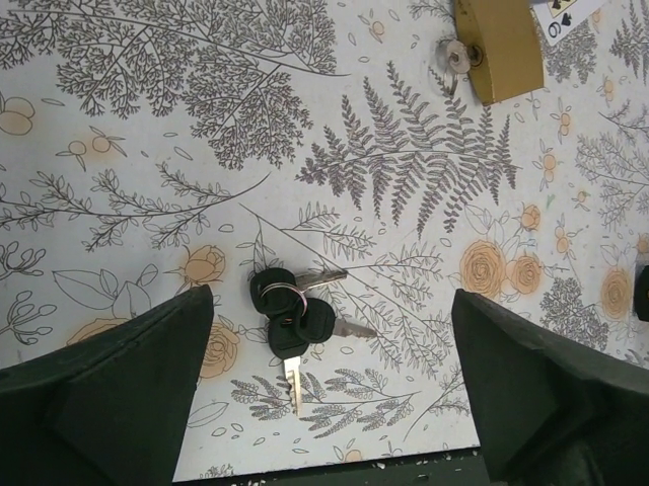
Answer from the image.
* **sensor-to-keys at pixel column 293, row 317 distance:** 8 inches.
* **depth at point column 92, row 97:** 7 inches.
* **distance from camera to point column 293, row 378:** 9 inches.
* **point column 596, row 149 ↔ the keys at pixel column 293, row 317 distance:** 11 inches.
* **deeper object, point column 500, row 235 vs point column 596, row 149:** Point column 596, row 149.
